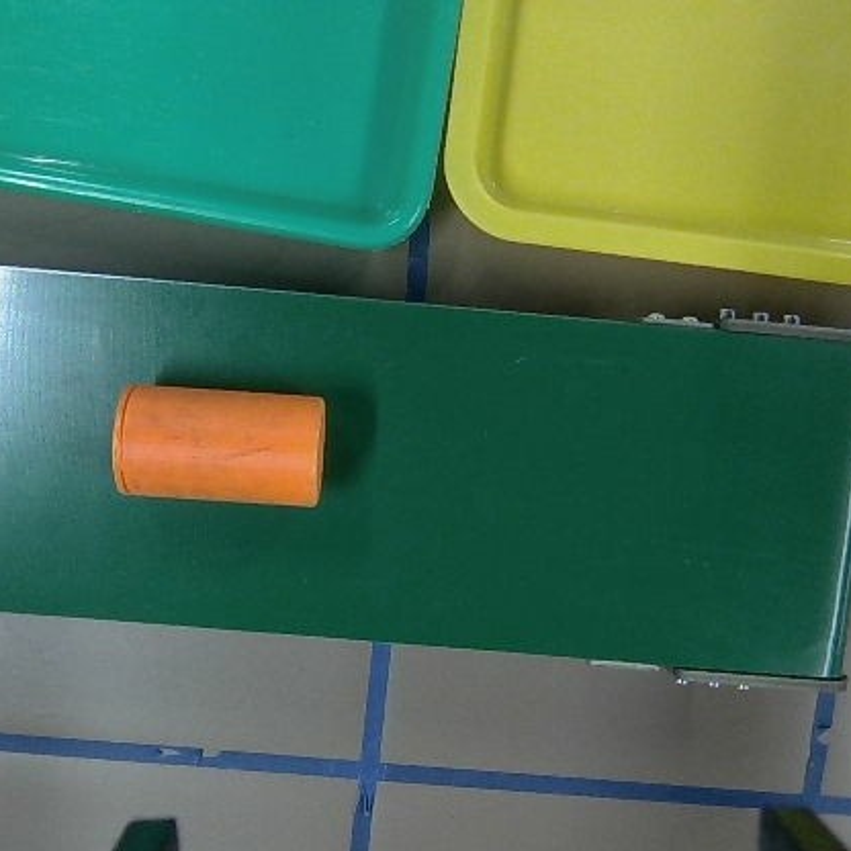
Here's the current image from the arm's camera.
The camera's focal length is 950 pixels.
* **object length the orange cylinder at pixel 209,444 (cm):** 8
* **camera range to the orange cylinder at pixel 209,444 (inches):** 15
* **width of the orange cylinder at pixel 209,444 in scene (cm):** 4
